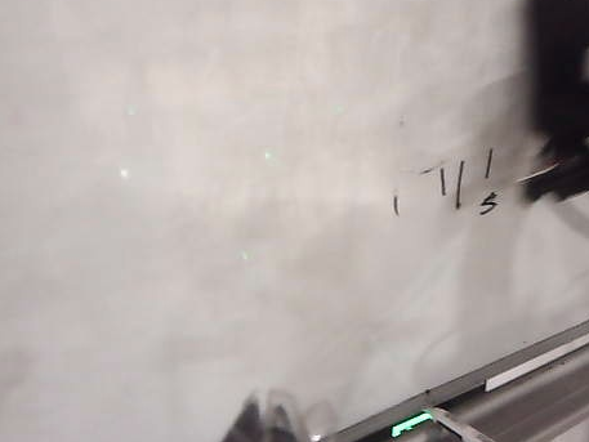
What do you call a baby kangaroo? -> A joey.
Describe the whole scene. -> A whiteboard fills most of the view, with a few dark marker strokes toward the right and some small bright spots of light on its surface. A blurry black object is at the upper right edge. Along the lower right is a grey edge or ledge, with a bright green strip near the bottom.
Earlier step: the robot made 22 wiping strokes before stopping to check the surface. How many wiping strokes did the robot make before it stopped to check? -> The robot made 22 wiping strokes before stopping to check.
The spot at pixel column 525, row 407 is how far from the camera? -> 58 centimetres
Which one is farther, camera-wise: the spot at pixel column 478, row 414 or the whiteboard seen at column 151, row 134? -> The spot at pixel column 478, row 414
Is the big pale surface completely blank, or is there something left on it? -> It is mostly blank, but a few dark strokes remain on the right side.
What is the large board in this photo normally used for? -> Writing and drawing with dry-erase markers.
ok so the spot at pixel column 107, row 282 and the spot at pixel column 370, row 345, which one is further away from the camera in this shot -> The spot at pixel column 370, row 345
